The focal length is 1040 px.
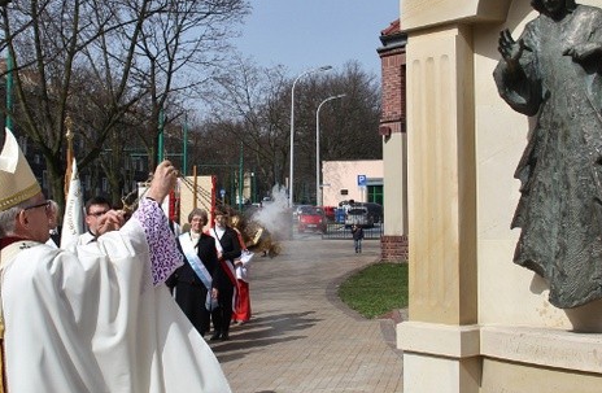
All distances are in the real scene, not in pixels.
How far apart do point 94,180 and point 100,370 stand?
53.2m

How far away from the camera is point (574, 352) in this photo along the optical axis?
5624 millimetres

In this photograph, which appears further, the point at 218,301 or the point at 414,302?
the point at 218,301

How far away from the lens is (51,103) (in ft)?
106

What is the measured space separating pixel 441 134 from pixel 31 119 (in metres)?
22.3

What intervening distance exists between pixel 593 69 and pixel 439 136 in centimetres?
103

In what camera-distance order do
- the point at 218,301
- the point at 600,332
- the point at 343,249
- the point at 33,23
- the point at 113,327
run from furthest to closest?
the point at 343,249 > the point at 33,23 > the point at 218,301 > the point at 600,332 > the point at 113,327

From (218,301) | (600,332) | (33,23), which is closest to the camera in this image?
(600,332)

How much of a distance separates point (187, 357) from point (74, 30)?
23166mm

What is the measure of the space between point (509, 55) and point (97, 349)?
2767 millimetres

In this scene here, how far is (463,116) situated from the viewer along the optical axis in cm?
631

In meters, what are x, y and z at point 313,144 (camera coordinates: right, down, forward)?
(0.83, -3.53, 70.54)

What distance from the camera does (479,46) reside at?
643cm

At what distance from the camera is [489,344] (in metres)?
6.13

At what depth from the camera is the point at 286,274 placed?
2887 cm

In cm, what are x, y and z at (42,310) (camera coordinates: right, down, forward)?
(-116, 51, 464)

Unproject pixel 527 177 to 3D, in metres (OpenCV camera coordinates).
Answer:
(1.30, -0.11, 6.03)

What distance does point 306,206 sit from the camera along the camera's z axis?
5444 centimetres

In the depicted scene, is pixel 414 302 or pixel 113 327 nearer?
pixel 113 327

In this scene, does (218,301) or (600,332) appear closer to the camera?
(600,332)

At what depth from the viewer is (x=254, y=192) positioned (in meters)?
67.2

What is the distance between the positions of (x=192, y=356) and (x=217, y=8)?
25125 millimetres

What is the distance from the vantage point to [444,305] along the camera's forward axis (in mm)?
6294
